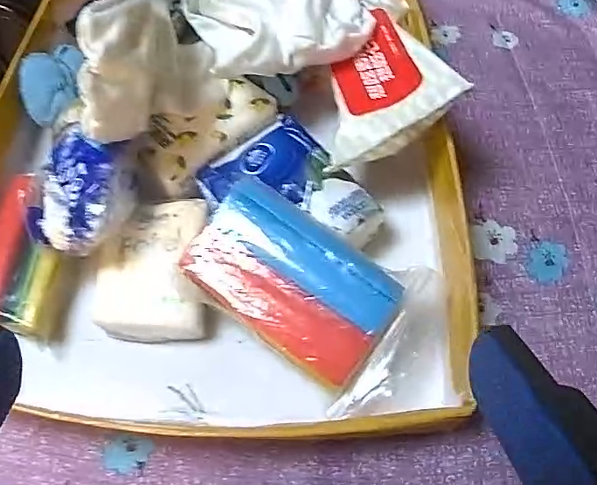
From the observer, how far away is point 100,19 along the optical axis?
0.189m

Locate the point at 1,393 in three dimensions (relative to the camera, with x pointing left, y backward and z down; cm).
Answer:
(5.9, -9.4, 3.3)

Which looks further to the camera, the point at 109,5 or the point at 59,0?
the point at 59,0

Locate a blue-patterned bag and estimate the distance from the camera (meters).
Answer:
(79, 188), 0.221 meters

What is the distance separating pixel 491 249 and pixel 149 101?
17.2 cm

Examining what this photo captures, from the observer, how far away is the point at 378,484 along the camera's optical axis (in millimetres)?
199

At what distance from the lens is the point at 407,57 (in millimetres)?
243

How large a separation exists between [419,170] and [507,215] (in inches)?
2.00

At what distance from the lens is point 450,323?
0.709 ft

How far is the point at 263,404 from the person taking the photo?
0.216m

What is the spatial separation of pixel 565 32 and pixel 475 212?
163 mm

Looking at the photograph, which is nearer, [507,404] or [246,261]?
[507,404]

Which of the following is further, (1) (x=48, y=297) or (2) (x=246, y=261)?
(1) (x=48, y=297)

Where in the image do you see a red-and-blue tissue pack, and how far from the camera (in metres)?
[293, 284], 0.203 metres

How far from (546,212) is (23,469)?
27.8 cm

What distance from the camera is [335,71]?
262 mm

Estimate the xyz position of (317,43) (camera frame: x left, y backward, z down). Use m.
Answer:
(-0.010, -0.248, -0.096)

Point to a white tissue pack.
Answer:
(149, 284)

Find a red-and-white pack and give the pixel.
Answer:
(380, 83)

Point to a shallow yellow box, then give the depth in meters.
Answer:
[459,214], 0.213 meters

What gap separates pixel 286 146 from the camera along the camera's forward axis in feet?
0.822

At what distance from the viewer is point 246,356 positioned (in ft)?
0.746
